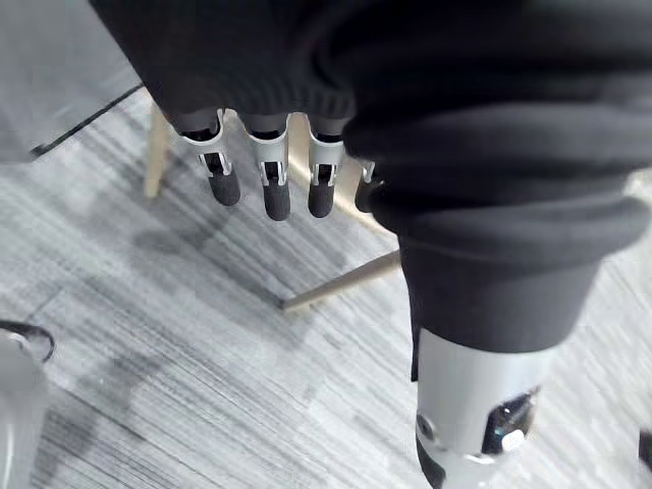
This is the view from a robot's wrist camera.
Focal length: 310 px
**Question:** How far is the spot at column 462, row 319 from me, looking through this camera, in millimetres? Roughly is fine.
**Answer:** around 74 mm

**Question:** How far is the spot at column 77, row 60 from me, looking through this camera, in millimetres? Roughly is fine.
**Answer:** around 407 mm

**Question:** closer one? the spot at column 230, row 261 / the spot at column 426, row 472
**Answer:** the spot at column 426, row 472

